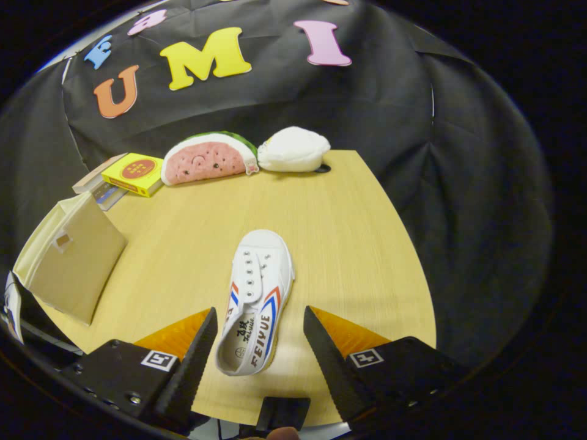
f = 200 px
Distance between the surface at (x=307, y=300) and the white shoe at (x=255, y=299) please
I need it in m. Leave out the unit. 0.082
The white shoe at (x=255, y=299) farther than the surface at (x=329, y=329) by in m? Leave out the unit. 0.087
What is the depth separation between the surface at (x=307, y=300) and the surface at (x=228, y=218), the farther of the two in m? Leave out the unit. 0.144
which one closer to camera, the surface at (x=324, y=131) or the surface at (x=272, y=332)? surface at (x=272, y=332)
How far does the surface at (x=404, y=164) lie from the point of view of this shot in m? Leave out the unit. 0.771
how far away is the surface at (x=406, y=157) from the camera in this shot
I need it in m. Leave out the unit. 0.754
Distance between the surface at (x=329, y=329) and the surface at (x=404, y=164) please
I need it in m. Leave out the unit. 0.909
